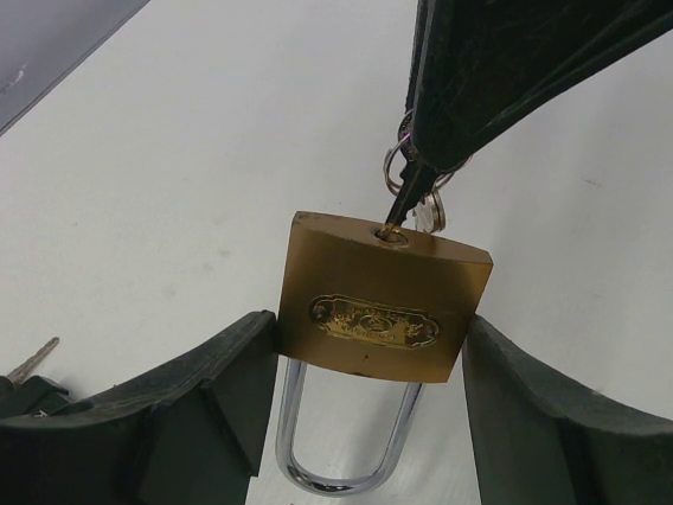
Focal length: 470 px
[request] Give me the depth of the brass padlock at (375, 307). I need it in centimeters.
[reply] approx. 12.9 cm
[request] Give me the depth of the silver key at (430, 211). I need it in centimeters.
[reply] approx. 13.9 cm
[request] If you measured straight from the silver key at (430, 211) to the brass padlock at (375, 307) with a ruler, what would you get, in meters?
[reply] approx. 0.034 m
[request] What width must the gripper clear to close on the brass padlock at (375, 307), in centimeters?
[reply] approx. 5.4 cm
